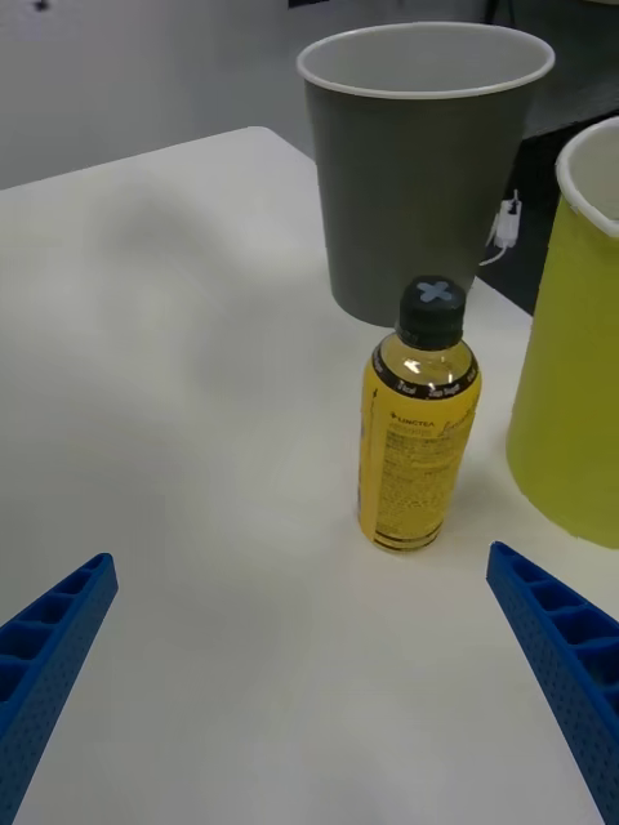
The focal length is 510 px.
If you resized a life-size image of the plastic bottle seen at (419, 396) to match the actual dimensions of the ribbed matt black cap seen at (426, 313), would you be enlarging it?
No

To move the ribbed matt black cap seen at (426, 313) away from the middle of the image, do I slide it right or left?
Right

If the robot must push one through a tight opening, which is the safer choice, the ribbed matt black cap seen at (426, 313) or the plastic bottle seen at (419, 396)?
The ribbed matt black cap

